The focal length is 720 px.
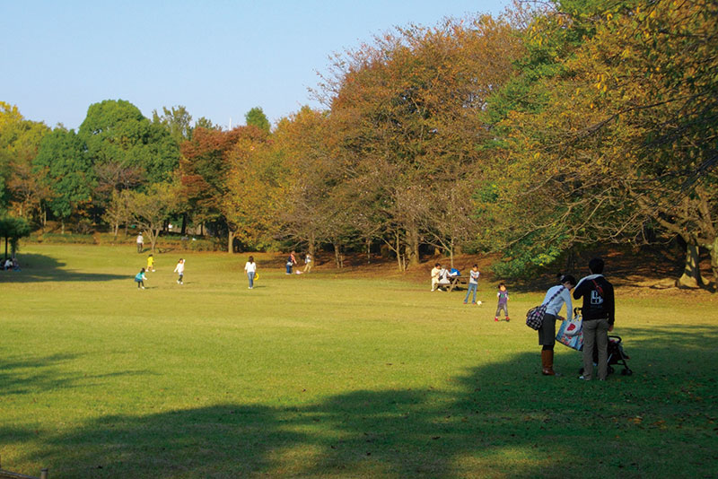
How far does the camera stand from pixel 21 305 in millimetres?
24641

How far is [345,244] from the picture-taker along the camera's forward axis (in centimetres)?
6209

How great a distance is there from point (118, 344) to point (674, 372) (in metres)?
10.8

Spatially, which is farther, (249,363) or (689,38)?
(249,363)

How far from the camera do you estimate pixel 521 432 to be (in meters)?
7.93

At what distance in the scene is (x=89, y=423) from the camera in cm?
807

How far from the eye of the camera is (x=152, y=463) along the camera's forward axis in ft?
21.4

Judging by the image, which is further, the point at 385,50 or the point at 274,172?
the point at 274,172

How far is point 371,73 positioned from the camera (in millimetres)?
48469

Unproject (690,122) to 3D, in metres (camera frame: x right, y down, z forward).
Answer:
(4.90, -1.73, 10.62)

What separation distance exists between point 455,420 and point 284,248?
53.4m

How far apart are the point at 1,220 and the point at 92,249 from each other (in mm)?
24806

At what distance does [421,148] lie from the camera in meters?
47.3

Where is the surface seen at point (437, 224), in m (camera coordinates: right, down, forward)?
(4.81, -0.91, 44.03)

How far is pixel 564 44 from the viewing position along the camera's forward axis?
113 ft

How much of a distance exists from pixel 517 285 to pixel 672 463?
109 feet

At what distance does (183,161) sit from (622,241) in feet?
188

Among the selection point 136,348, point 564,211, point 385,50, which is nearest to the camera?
point 136,348

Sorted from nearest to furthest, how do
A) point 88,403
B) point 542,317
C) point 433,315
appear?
point 88,403 < point 542,317 < point 433,315

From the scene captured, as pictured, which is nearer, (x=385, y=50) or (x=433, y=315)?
(x=433, y=315)

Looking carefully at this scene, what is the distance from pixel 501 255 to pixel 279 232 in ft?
60.9

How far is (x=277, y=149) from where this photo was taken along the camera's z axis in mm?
60688

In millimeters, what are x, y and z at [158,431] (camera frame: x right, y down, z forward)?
(-2164, 2077, 7750)
